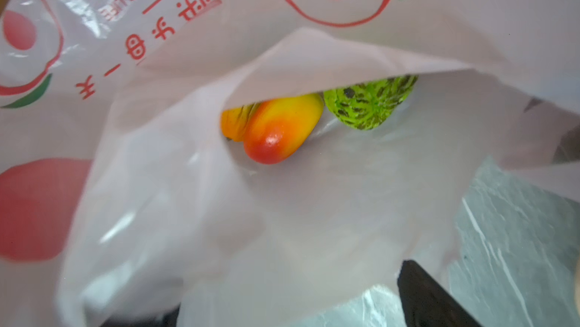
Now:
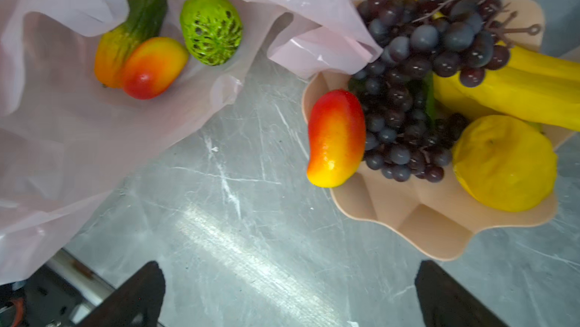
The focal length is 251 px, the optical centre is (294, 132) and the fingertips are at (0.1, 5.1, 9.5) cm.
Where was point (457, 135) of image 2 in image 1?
out of view
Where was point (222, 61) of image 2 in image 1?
[376, 125]
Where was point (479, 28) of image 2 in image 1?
out of view
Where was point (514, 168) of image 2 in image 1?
out of view
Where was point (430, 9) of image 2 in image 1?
out of view
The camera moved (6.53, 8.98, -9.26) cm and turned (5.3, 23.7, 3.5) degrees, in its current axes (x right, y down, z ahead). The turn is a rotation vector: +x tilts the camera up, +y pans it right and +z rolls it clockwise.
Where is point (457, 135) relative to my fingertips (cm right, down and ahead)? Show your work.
In image 1: out of view, so can't triangulate
Depth by eye ≈ 25.7 cm
Right of the camera = (x − centre x) × depth ÷ focal length = (457 − 294) × 25.7 ÷ 251 = 16.7 cm
Down from the camera = (y − centre y) × depth ÷ focal length = (135 − 132) × 25.7 ÷ 251 = 0.3 cm
From the fingertips = (right, down, depth) − fingertips = (16.7, 0.3, 25.7) − (0.1, 5.1, 9.5) = (16.6, -4.8, 16.2) cm
Between the fingers? no
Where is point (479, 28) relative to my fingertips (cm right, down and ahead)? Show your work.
In image 1: out of view, so can't triangulate
Depth by eye ≈ 17.3 cm
Right of the camera ≈ 12.8 cm
Down from the camera ≈ -6.7 cm
From the fingertips = (right, down, depth) − fingertips = (12.8, -6.7, 17.3) − (0.1, 5.1, 9.5) = (12.7, -11.8, 7.8) cm
Between the fingers? no
